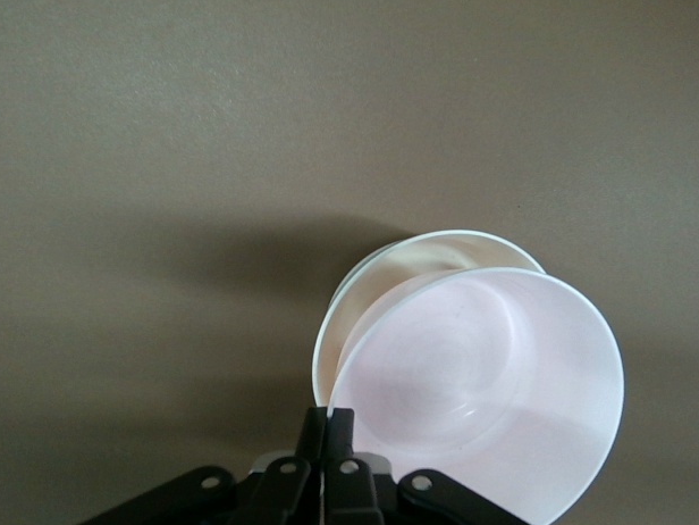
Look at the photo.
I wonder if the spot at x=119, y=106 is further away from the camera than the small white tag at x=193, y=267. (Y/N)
There isn't a small white tag in this view.
